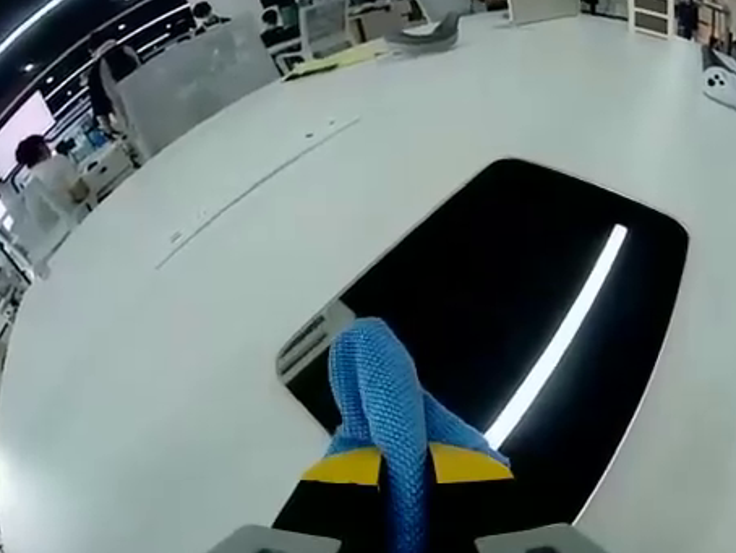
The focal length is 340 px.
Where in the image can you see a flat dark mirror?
(532,304)

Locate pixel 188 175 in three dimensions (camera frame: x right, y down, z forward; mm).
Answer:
(-282, -159, 468)

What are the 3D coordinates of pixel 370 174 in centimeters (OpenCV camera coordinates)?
(0.1, -8.8, 28.8)

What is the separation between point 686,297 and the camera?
0.127m

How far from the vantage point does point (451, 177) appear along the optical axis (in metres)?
0.252

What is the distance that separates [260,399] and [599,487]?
0.166 meters

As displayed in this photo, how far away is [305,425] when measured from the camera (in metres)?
0.151

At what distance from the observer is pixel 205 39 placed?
750 mm

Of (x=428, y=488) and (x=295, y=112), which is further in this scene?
(x=295, y=112)

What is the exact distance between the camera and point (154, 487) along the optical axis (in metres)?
0.145

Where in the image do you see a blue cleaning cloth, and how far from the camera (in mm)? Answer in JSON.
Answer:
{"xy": [386, 419], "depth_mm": 105}

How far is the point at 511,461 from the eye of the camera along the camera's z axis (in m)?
0.110

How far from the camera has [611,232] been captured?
16.7 centimetres

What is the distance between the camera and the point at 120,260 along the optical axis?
1.176 feet

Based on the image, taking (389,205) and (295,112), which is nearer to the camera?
(389,205)

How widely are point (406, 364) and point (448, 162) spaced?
0.661 ft

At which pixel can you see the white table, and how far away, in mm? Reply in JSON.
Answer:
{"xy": [184, 355], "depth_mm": 208}

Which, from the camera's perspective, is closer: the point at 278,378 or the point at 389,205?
the point at 278,378

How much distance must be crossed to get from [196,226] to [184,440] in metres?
0.233

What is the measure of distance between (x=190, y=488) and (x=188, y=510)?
0.013 metres
